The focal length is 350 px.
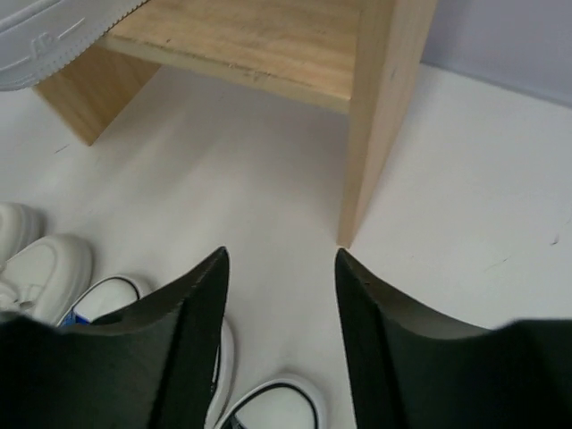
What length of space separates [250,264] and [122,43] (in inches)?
9.41

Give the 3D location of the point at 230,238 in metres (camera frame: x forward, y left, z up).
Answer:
(0.405, 0.066, -0.028)

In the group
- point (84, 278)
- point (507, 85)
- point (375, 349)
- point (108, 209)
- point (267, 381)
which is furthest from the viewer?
point (507, 85)

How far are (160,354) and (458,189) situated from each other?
41.1cm

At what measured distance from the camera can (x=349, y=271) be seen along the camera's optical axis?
114 millimetres

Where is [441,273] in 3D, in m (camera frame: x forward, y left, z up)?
(0.363, -0.161, -0.062)

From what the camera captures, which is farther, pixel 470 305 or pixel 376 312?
pixel 470 305

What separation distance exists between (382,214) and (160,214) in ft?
0.873

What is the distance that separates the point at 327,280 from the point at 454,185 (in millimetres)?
190

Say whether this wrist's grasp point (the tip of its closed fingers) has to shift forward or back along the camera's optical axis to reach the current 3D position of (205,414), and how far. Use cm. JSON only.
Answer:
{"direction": "back", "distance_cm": 4.6}

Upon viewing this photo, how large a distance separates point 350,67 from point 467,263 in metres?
0.258

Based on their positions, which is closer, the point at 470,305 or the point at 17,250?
the point at 470,305

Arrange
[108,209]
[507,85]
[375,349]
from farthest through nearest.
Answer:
1. [507,85]
2. [108,209]
3. [375,349]

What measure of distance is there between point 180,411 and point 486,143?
0.466m

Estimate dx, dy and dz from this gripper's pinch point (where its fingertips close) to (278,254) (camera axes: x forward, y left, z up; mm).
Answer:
(241, 7, -27)

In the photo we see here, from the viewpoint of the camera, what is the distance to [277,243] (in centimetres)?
39.6

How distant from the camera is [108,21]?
0.243 meters

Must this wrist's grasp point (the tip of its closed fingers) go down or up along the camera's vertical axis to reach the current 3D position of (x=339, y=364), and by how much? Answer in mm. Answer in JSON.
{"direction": "down", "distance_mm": 125}

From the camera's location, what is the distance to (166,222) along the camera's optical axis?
42.3 cm

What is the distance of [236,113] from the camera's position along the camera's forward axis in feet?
1.625

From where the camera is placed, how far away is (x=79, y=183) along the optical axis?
18.21 inches

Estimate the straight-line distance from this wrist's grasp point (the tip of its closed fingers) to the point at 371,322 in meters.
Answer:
0.071

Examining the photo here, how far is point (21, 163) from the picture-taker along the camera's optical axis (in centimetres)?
48.8

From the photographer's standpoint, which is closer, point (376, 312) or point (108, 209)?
point (376, 312)

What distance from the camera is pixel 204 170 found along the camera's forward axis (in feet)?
1.491

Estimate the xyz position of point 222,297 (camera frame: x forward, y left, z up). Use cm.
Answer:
(13.0, 2.4, -3.1)

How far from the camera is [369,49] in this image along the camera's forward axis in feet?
0.557
